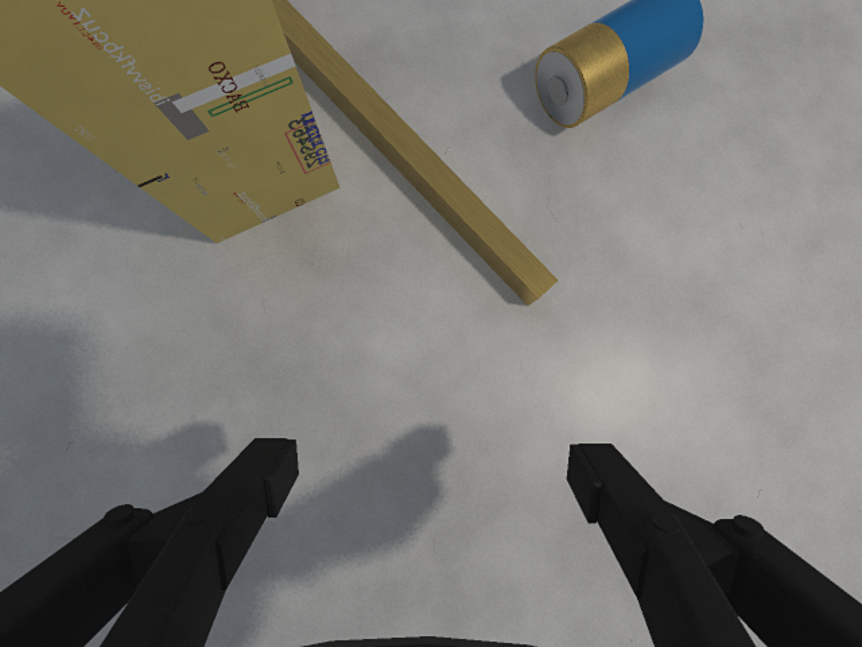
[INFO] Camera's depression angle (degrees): 81
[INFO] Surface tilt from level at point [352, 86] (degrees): 0
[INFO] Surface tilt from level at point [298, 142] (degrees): 90
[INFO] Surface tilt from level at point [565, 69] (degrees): 89
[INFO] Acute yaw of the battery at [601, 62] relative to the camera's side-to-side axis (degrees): 33
